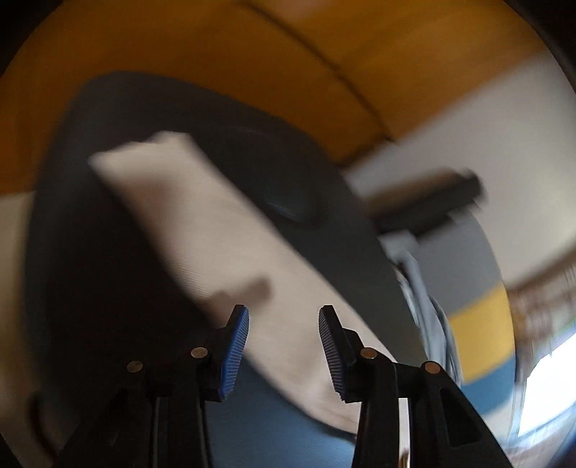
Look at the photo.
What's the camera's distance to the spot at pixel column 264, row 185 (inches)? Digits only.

9.7

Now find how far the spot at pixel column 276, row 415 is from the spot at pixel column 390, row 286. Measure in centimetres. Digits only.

32.4

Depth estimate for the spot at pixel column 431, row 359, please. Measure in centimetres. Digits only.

58.6

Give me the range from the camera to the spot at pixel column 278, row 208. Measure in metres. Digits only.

0.245

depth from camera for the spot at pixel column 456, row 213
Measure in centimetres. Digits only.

77.9

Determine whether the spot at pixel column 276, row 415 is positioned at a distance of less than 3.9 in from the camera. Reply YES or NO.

NO.

